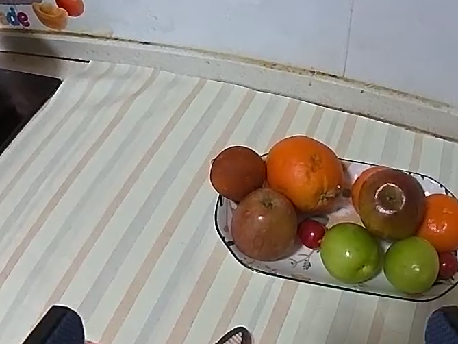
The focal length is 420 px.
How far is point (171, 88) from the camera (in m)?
0.594
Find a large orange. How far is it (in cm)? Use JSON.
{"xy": [304, 174], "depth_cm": 39.5}
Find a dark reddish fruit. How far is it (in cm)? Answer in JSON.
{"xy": [237, 172], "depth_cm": 40.6}
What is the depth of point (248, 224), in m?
0.379
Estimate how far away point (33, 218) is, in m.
0.464
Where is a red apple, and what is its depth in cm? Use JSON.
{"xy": [265, 225], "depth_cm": 37.5}
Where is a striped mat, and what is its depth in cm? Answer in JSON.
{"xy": [113, 215], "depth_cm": 46.4}
